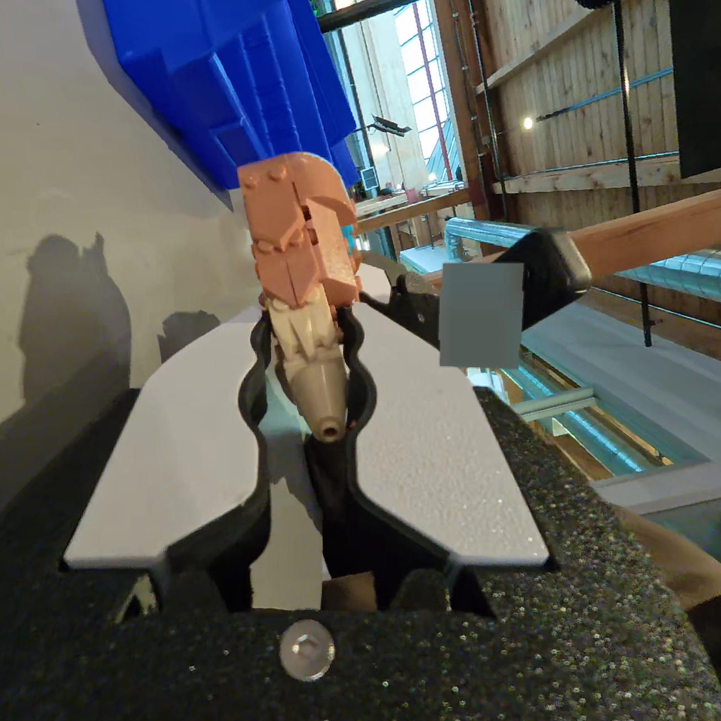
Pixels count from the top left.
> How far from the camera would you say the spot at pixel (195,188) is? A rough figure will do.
approximately 30 centimeters
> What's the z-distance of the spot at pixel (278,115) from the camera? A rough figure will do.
approximately 41 centimeters
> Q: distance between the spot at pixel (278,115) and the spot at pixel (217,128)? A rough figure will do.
approximately 16 centimeters
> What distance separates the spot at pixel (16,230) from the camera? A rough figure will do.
approximately 11 centimeters
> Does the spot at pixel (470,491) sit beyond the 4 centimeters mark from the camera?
yes
